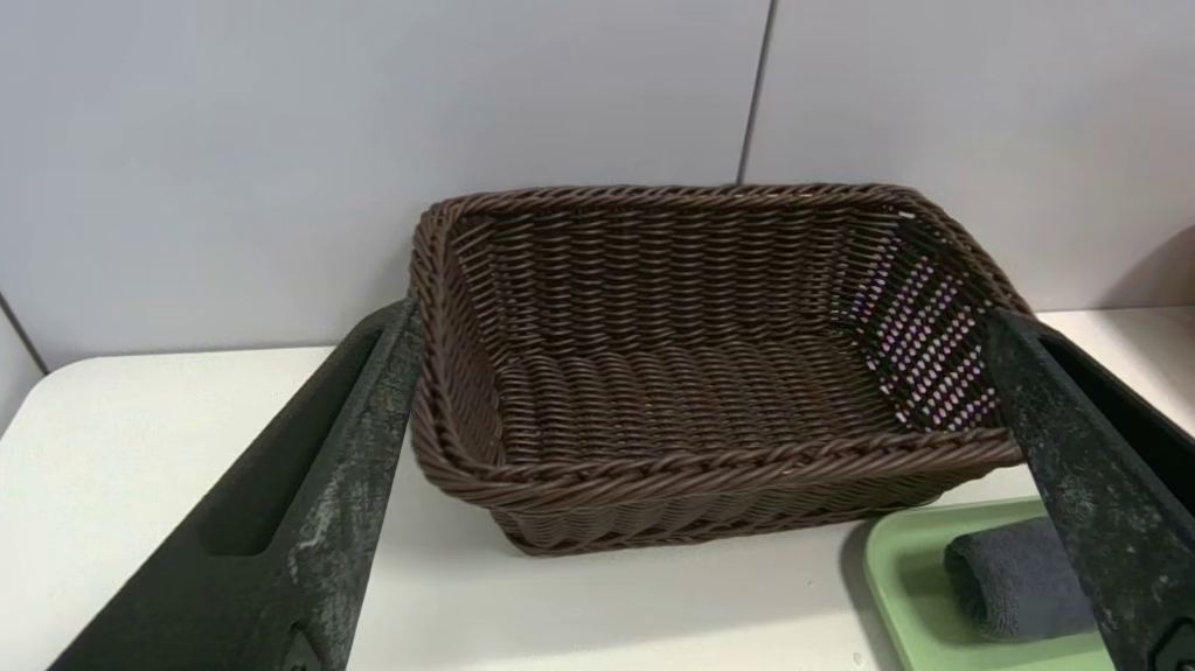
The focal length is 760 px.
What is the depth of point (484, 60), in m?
0.36
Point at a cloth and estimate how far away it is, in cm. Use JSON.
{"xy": [1013, 578], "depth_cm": 32.1}
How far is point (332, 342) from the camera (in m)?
0.46
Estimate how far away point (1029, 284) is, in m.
0.53
